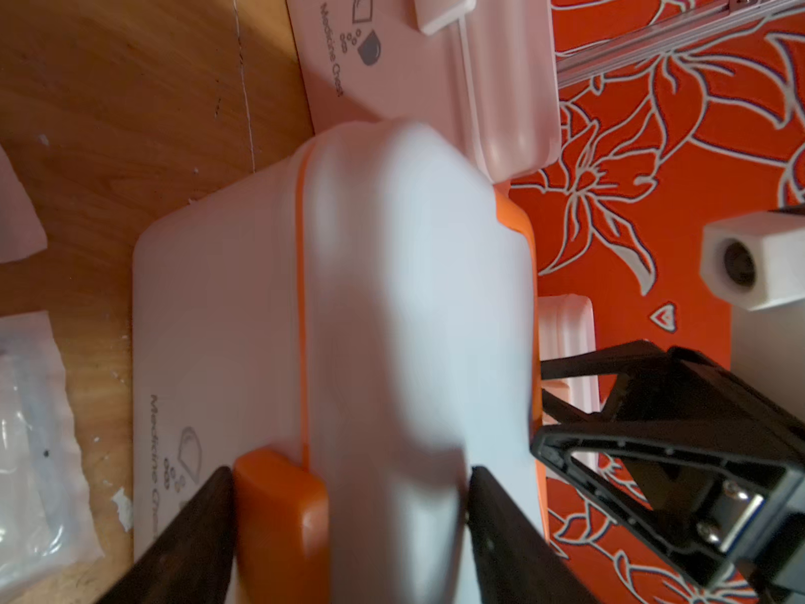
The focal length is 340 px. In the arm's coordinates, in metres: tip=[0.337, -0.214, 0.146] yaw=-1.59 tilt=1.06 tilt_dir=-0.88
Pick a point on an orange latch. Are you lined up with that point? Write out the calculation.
Orange latch: pixel (281, 523)
Going straight down, the gripper lands at: (357, 483)
Error right in the image ≈ -0.026 m
Error up in the image ≈ 0.000 m
Image right, in the arm's axes = (cos(yaw), sin(yaw)) = (cos(-1.59), sin(-1.59)) = (-0.019, -1.000)
Image up, in the arm's axes = (-sin(yaw), cos(yaw)) = (1.000, -0.019)
Move = error right × image right + error up × image up = -0.026 × (-0.019, -1.000) + 0.000 × (1.000, -0.019) = (0.000, 0.026) m
Goal = tip + move = (0.337, -0.214) + (0.000, 0.026) = (0.337, -0.188) m
Length of the move = √(0.000² + 0.026²) = 0.026 m
Lined up (within 0.02 m)? 0.026 ≥ 0.02, so no
